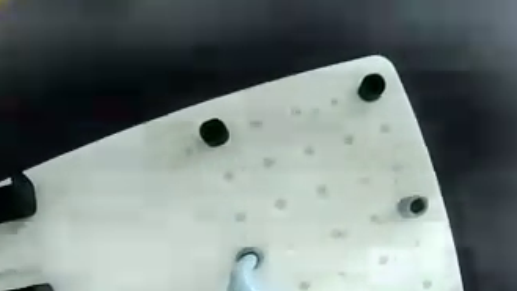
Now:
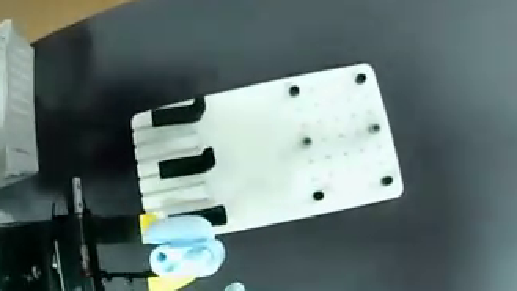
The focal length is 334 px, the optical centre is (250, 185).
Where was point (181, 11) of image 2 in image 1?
[35, 11]
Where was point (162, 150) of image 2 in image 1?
[0, 264]
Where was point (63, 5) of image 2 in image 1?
hidden
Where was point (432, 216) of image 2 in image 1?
out of view
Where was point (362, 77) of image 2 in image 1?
[375, 84]
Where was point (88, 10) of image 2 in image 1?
hidden
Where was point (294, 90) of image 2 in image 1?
[212, 130]
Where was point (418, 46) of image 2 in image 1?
[467, 16]
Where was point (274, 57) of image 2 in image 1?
[175, 60]
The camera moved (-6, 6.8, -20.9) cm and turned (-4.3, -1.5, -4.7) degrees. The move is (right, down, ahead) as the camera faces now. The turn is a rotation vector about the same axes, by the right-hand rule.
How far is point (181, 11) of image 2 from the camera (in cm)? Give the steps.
Match in image 1: (35, 11)
Lens distortion: too large to triangulate
Estimated depth ≈ 39.9 cm
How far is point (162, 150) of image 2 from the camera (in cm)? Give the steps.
Match in image 1: (0, 264)
Lens distortion: too large to triangulate
Estimated depth ≈ 38.0 cm
